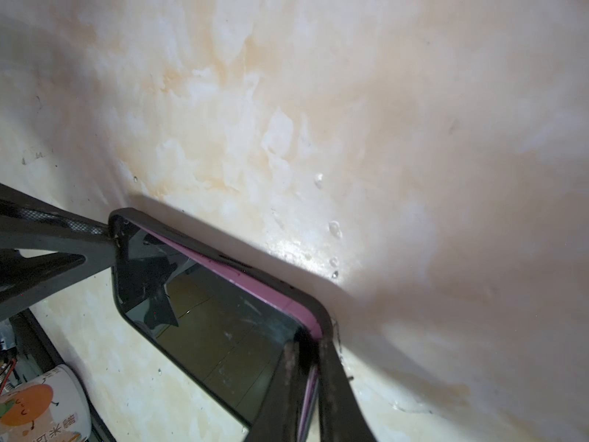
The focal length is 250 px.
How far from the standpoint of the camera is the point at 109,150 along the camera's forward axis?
0.170 m

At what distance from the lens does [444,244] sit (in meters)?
0.079

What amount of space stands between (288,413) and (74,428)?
0.297 meters

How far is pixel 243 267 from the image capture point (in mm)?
120

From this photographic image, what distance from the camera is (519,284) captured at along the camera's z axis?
0.071 m

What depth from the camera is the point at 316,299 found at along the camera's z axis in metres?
0.107

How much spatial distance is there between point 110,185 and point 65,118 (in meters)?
0.071

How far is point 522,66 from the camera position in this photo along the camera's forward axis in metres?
0.062

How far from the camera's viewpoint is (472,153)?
0.234 feet

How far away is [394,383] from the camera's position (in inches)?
3.78

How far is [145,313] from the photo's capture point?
16.0cm

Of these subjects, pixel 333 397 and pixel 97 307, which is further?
pixel 97 307

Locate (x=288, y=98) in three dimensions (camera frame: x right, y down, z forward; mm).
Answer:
(-2, -46, 99)

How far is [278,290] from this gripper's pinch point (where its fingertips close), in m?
0.024

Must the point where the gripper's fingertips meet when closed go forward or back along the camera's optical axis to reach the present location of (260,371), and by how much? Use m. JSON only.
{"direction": "forward", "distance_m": 0.020}

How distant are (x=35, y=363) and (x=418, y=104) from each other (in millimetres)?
417

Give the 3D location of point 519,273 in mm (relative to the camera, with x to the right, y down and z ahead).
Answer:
(67, 15, 70)

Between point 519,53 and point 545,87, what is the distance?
0.011m

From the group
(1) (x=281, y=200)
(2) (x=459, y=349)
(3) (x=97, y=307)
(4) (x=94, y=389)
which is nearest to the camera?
(2) (x=459, y=349)

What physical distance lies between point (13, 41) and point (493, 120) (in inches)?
14.00

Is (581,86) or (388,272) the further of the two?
(388,272)

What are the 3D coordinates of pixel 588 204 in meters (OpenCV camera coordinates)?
(0.077, -0.004, 0.061)

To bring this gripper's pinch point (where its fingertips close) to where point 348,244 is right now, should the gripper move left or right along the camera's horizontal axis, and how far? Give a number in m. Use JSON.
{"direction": "right", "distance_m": 0.017}

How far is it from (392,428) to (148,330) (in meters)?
0.145

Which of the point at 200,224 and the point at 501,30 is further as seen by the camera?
the point at 200,224

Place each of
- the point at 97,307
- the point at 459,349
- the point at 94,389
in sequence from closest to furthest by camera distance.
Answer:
the point at 459,349 < the point at 97,307 < the point at 94,389

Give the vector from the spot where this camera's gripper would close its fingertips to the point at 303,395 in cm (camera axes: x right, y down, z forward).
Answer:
(0.0, 1.5, 0.0)
